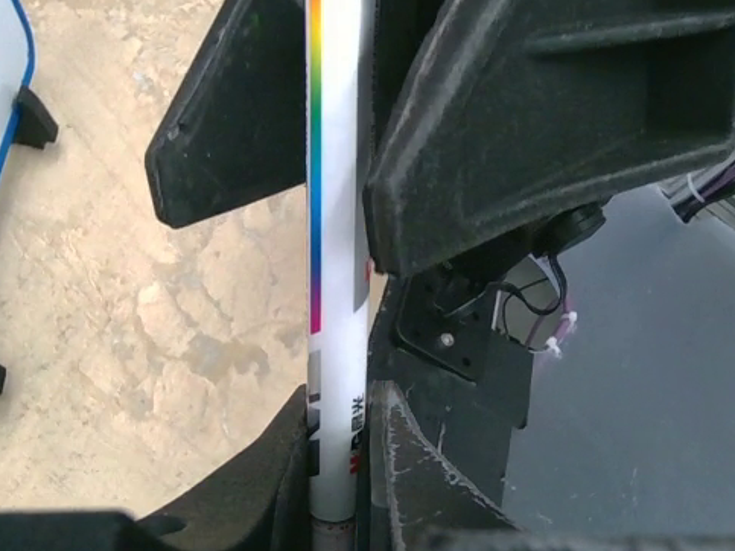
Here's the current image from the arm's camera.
Q1. Which of these two is further from the camera: the surface at 442,241, the surface at 645,480?
A1. The surface at 645,480

Q2. Are the camera and the surface at 183,99 separated by more than 6 centimetres?
A2. Yes

Q3. How far away from the viewer does the surface at 343,92 sit?
A3. Roughly 9.3 centimetres

Q4. What is the distance between the camera and the marker at 343,189?
A4. Roughly 9.7 centimetres

